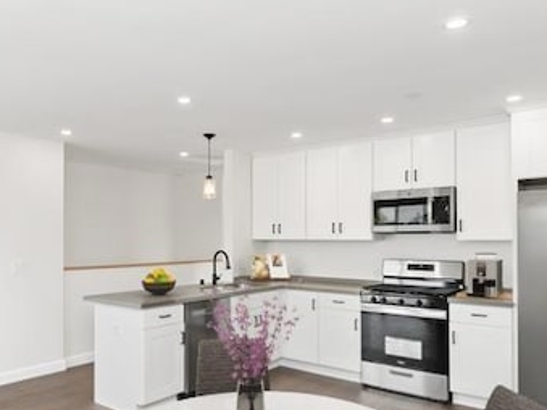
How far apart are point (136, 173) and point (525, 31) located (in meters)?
5.86

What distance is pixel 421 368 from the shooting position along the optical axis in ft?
14.5

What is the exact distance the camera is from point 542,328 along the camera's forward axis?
3832mm

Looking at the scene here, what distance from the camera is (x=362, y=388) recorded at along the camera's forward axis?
4697 mm

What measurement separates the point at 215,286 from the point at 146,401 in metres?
1.41

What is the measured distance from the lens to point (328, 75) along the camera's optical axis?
3.24m

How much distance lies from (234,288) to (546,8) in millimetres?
3417

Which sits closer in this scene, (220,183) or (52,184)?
(52,184)

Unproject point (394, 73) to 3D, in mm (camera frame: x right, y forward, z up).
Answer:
(740, 3261, 818)

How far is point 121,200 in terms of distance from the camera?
721 centimetres

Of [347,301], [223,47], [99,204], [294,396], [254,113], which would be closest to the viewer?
[294,396]

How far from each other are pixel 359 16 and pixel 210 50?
812mm

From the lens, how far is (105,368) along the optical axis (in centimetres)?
398

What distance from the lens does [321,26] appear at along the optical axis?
2.50 metres

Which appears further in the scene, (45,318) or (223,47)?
(45,318)

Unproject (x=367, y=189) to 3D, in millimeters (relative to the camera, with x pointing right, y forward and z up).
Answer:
(945, 5278, 147)

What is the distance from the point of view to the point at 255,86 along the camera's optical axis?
3.41 metres

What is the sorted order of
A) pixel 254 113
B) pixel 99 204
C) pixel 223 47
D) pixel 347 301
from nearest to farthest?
pixel 223 47
pixel 254 113
pixel 347 301
pixel 99 204

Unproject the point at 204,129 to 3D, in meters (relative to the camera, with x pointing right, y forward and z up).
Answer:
(-0.69, 4.72, 0.71)

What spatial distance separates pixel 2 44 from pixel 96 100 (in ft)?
3.62

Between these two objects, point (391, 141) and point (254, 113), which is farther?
point (391, 141)

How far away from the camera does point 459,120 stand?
467 centimetres

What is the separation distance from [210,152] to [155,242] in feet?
8.05
